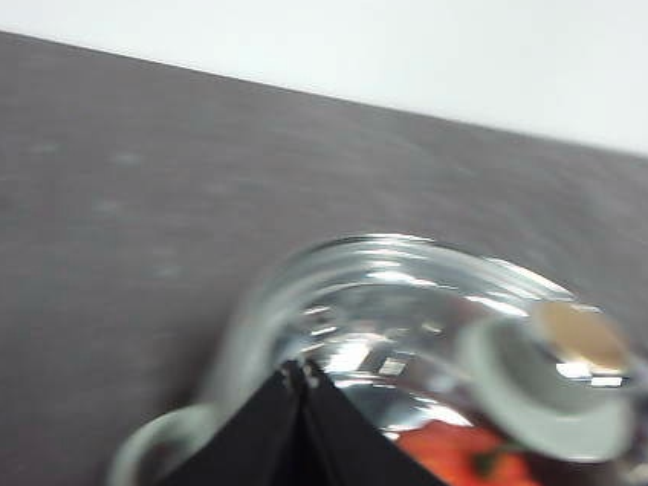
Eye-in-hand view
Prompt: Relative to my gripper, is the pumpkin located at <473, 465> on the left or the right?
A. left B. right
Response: B

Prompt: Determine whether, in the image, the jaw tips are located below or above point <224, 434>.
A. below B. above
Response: B

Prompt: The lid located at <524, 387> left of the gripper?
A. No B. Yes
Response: A

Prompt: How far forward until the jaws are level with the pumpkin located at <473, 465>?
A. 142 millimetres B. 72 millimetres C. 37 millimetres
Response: A

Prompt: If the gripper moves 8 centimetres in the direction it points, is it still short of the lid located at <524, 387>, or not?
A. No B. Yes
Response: B

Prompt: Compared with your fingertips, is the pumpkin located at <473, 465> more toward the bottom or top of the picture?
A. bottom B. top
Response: A

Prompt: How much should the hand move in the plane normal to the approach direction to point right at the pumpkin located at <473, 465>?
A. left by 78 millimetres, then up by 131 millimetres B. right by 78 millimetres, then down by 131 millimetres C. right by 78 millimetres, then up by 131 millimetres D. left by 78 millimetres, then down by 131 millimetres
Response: B

